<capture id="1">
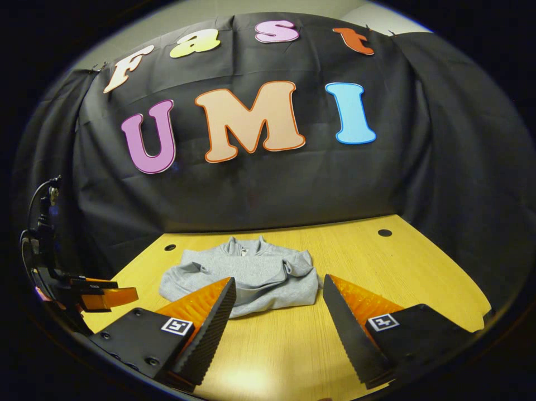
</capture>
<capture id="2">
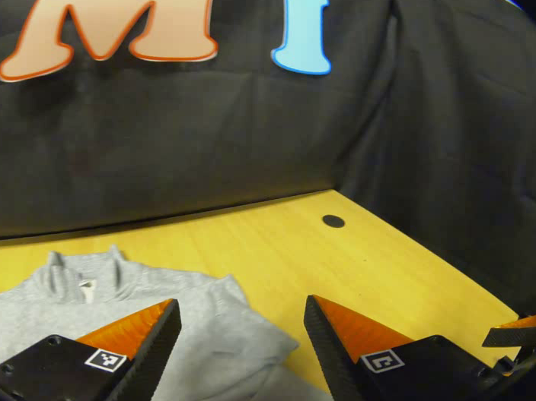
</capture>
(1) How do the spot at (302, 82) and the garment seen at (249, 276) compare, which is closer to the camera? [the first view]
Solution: The garment seen at (249, 276), it seems.
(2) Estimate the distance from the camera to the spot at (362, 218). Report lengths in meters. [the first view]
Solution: Somewhere near 0.643 m.
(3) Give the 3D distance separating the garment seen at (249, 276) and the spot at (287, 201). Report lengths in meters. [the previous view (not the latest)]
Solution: I'd say 0.334 m.
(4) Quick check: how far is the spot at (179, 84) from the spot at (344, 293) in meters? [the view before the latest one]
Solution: Somewhere around 0.845 m.
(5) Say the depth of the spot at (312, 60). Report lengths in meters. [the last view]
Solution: 0.374 m or so.
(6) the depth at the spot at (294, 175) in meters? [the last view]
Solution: Maybe 0.493 m.
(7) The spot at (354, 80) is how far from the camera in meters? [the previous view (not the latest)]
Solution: Estimated at 0.523 m.
